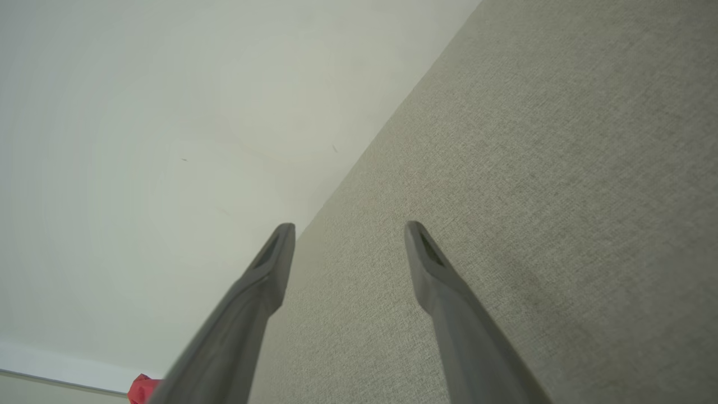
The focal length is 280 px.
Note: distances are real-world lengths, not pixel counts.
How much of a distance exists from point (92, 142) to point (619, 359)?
2.588 ft

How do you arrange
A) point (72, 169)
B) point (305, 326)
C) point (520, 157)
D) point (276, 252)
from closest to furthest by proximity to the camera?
point (276, 252) → point (520, 157) → point (305, 326) → point (72, 169)

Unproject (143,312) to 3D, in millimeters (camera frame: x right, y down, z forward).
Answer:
(-668, 275, 826)

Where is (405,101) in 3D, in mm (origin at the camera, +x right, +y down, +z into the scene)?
(61, -163, 367)

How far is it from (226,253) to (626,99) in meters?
0.770

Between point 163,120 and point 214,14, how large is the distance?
0.711ft

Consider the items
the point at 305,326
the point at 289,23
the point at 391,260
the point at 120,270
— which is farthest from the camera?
the point at 120,270

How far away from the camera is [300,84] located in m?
0.498

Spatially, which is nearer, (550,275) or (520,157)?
(550,275)

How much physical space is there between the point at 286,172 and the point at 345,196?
270 mm

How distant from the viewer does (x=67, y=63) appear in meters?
0.438

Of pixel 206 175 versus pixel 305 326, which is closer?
pixel 305 326

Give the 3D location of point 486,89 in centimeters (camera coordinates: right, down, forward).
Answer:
(10.5, -11.1, 22.5)

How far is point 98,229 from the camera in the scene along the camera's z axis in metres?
0.641

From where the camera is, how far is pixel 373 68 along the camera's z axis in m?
0.489

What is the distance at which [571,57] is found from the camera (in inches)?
6.69

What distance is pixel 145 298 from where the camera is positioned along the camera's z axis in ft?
2.591

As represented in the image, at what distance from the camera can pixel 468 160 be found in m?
0.206

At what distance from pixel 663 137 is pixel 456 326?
5.35 inches

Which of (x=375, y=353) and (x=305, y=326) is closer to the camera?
(x=375, y=353)

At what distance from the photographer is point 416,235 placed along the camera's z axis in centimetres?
9.9

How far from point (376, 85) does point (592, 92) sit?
0.413 metres

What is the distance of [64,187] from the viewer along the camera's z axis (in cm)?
56.9
